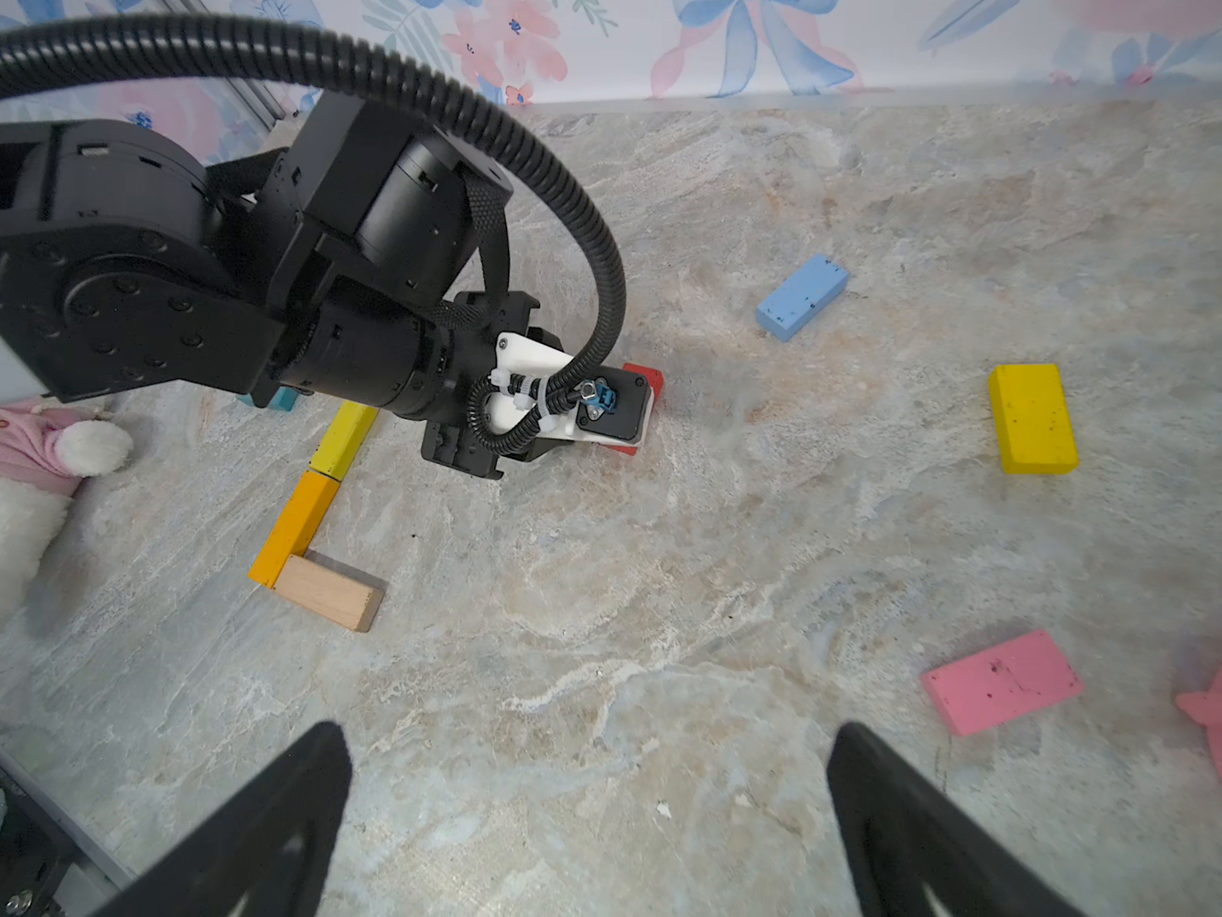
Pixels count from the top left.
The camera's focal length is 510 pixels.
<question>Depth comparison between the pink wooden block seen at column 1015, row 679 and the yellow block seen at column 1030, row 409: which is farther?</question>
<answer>The yellow block is the farther one.</answer>
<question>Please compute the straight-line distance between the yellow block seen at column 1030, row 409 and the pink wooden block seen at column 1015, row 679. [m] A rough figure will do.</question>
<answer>Roughly 0.14 metres in a straight line.</answer>
